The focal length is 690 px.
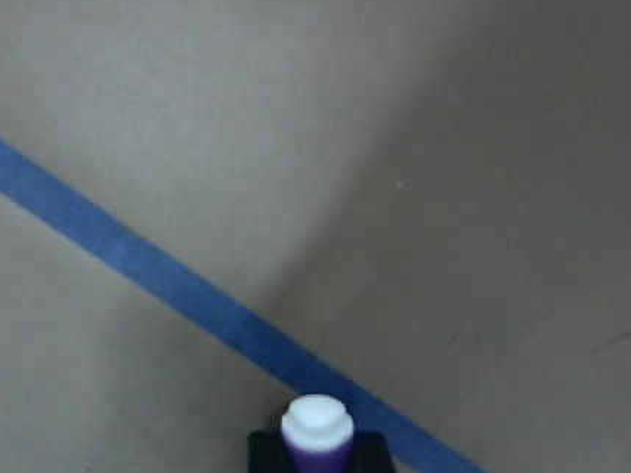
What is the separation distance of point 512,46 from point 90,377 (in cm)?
11.4

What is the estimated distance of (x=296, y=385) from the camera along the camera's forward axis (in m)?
0.156

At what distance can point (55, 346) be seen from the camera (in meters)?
0.151

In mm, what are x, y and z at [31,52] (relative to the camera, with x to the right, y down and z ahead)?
(-56, -36, 130)

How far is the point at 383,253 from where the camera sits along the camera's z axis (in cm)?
14.6

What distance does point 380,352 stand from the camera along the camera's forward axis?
15.4 cm

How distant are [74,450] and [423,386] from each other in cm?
8.3

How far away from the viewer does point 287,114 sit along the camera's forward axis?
13.6cm

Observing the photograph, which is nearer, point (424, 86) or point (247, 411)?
point (424, 86)

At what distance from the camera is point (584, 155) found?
0.464ft

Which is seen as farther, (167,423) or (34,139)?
(167,423)

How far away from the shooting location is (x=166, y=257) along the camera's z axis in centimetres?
14.5

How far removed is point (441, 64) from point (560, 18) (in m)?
0.023

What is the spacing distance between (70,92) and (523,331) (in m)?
0.108

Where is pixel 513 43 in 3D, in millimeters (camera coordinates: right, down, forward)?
(38, -37, 134)

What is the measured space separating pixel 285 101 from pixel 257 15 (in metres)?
0.017

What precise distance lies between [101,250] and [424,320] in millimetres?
72

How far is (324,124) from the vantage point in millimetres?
137

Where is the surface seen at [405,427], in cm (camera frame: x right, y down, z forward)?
(2.1, 4.4, 16.0)

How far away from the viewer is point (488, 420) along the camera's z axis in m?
0.160
